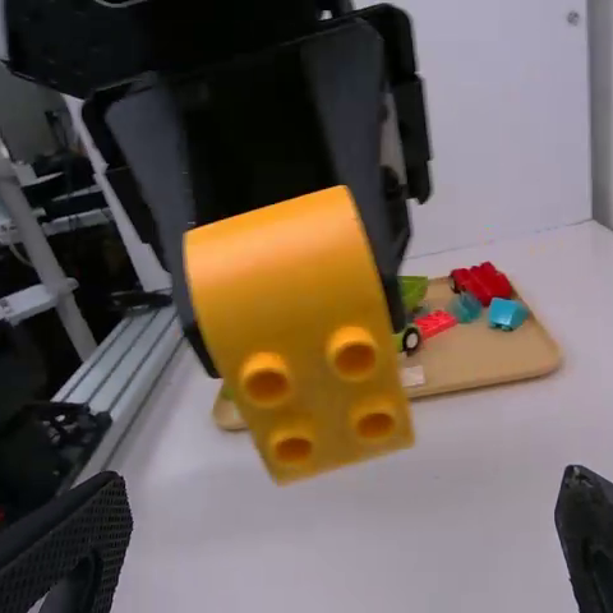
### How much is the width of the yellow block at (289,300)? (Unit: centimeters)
3.1 cm

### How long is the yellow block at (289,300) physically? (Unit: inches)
2.0 in

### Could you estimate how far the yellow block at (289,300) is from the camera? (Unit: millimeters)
85 mm

